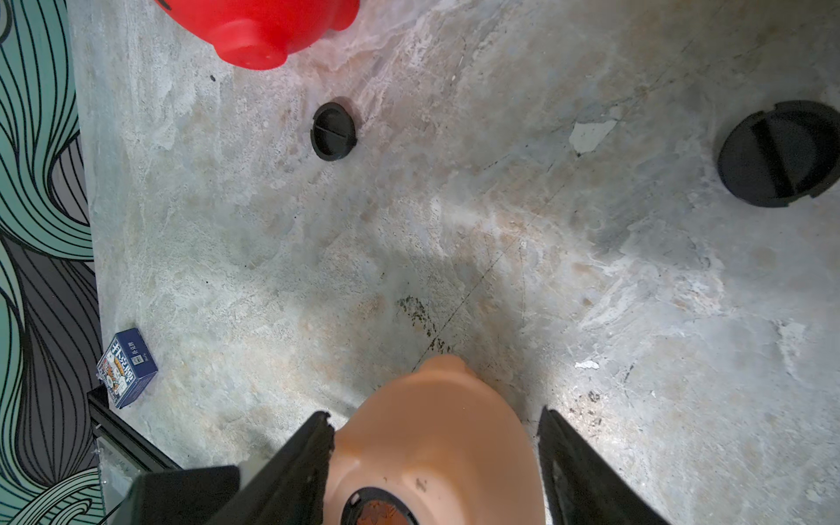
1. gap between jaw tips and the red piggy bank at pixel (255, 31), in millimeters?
184
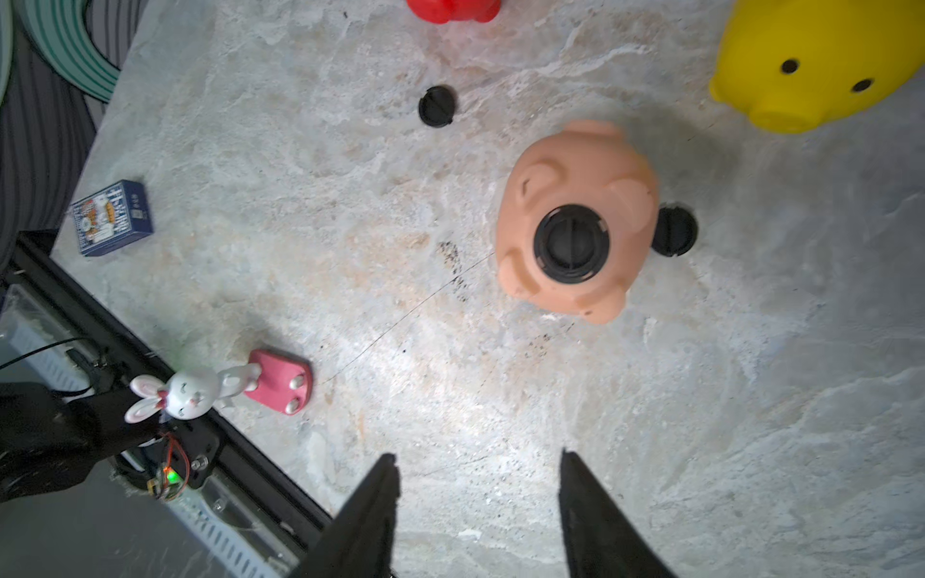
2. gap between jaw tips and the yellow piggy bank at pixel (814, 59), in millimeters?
260
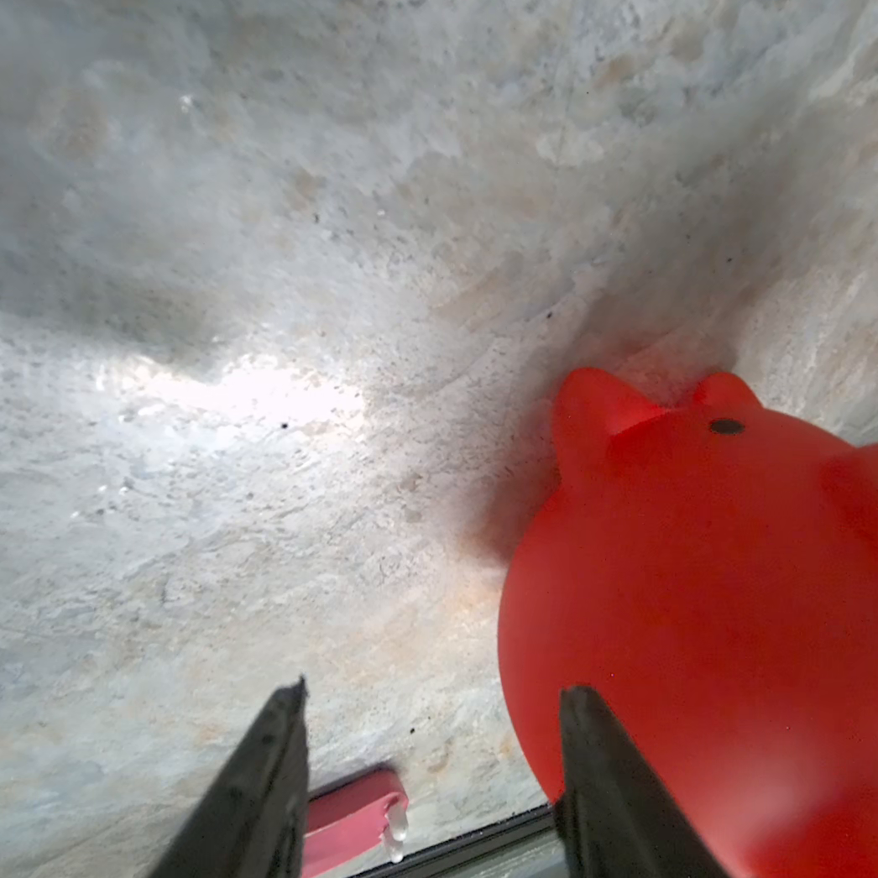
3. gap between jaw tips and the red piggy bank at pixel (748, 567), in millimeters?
67
